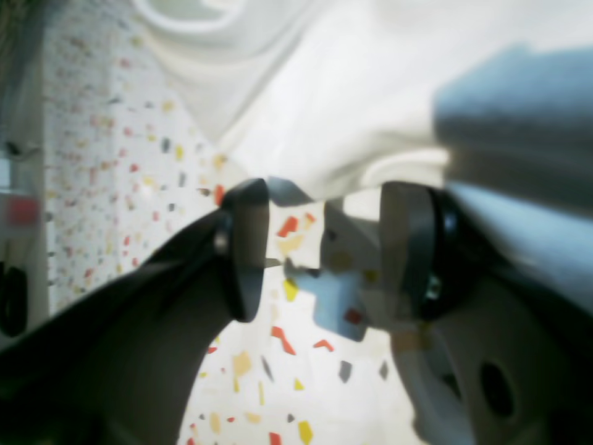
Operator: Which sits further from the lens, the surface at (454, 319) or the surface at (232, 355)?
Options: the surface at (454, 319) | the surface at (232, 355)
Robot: the surface at (232, 355)
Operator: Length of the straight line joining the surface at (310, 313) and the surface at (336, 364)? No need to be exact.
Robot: 1 inch
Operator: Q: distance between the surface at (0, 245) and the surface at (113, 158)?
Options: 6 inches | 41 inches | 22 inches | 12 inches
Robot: 22 inches
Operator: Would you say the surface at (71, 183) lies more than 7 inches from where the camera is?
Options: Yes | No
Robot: Yes
